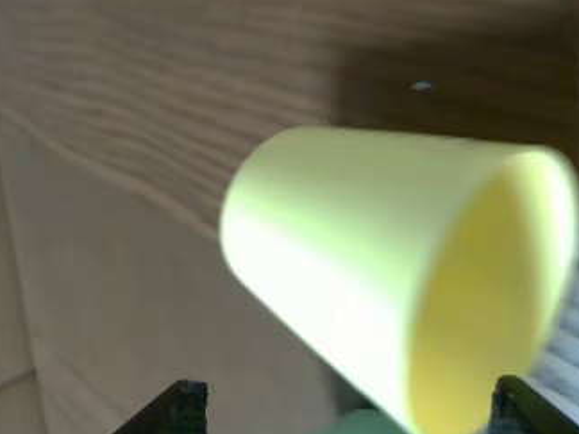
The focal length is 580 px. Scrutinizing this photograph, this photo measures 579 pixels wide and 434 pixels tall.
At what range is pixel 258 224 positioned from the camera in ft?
0.523

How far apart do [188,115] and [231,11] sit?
2.30 inches

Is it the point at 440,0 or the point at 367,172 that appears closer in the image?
the point at 367,172

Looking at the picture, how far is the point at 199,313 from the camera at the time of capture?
1.051ft

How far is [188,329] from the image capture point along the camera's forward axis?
33.3cm

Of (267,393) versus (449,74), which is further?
(267,393)

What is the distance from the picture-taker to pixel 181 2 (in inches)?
10.16

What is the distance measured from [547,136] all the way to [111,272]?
0.969 ft

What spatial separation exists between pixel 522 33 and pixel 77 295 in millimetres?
367

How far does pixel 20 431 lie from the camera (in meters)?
0.576

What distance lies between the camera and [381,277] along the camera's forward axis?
0.123 meters

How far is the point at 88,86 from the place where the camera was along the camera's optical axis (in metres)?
0.336

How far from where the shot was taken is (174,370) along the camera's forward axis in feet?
1.177

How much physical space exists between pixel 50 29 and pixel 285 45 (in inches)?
7.58

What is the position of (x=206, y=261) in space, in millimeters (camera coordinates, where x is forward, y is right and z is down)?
(300, -41, 22)

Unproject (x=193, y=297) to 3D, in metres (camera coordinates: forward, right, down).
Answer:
(0.319, -0.051, 0.043)

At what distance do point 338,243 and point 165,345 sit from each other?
24.9cm

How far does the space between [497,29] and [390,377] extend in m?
0.103

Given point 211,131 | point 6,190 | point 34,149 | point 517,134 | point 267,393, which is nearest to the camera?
point 517,134

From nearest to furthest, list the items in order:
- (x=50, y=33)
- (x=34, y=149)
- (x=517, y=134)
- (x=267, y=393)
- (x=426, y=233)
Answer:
(x=426, y=233), (x=517, y=134), (x=267, y=393), (x=50, y=33), (x=34, y=149)

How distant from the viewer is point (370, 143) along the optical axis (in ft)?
0.497

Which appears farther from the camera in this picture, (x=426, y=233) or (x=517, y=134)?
(x=517, y=134)

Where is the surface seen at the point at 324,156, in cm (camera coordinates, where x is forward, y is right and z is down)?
(15.4, 1.0, -1.6)
